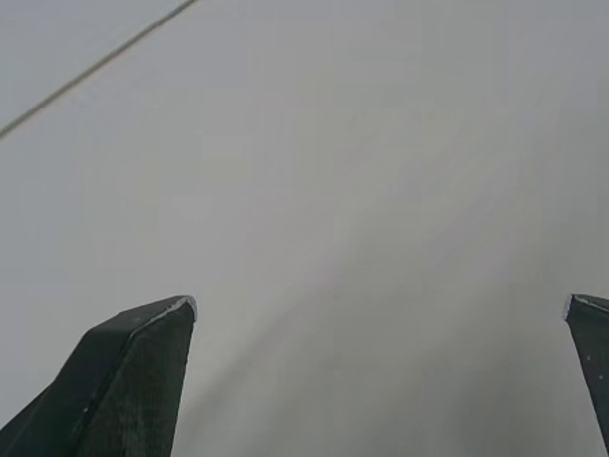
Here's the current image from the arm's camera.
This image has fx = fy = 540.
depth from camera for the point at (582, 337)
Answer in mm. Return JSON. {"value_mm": 91}
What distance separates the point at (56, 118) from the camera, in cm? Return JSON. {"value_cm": 24.9}
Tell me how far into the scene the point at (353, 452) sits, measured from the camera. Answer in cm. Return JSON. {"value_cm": 13.7}
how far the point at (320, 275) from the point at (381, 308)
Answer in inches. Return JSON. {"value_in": 0.9}
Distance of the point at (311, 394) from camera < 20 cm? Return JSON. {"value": true}
